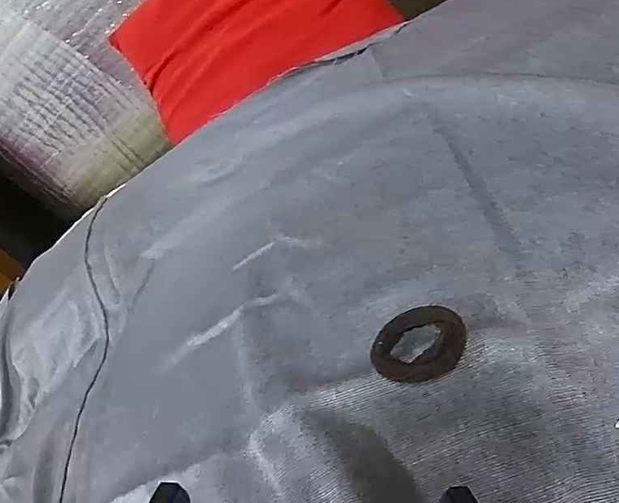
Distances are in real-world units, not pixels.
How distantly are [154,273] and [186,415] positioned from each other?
10.58 inches

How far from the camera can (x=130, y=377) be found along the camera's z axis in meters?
0.425

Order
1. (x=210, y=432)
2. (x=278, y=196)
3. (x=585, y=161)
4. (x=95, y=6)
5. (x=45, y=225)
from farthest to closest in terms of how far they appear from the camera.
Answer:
1. (x=45, y=225)
2. (x=95, y=6)
3. (x=278, y=196)
4. (x=210, y=432)
5. (x=585, y=161)

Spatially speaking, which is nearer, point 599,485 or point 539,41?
point 599,485

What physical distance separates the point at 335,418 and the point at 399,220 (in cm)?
13.4

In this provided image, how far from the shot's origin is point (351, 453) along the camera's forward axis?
20.6cm

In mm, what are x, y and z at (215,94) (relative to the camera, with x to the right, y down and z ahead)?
(-139, -243, 727)

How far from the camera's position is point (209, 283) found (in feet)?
1.403

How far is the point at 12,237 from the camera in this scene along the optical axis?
96.0 cm

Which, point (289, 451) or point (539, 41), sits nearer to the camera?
point (289, 451)

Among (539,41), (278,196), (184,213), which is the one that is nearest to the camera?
(539,41)

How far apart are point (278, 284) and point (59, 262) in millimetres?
452

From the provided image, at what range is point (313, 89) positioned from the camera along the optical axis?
1.882 feet

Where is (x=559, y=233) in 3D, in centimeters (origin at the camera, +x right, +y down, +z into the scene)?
(12.0, -1.3, 22.2)

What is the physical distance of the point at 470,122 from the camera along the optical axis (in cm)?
32.3

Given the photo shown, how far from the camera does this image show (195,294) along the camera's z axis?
43.5cm

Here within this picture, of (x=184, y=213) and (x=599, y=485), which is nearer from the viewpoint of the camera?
(x=599, y=485)

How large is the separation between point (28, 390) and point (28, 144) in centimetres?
59.1

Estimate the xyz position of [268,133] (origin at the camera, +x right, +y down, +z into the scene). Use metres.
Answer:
(-0.047, -0.139, 0.573)

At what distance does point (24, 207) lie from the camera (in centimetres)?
101.0

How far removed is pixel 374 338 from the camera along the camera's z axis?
0.250m

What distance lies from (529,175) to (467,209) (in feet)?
0.135

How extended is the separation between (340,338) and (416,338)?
5.4 centimetres
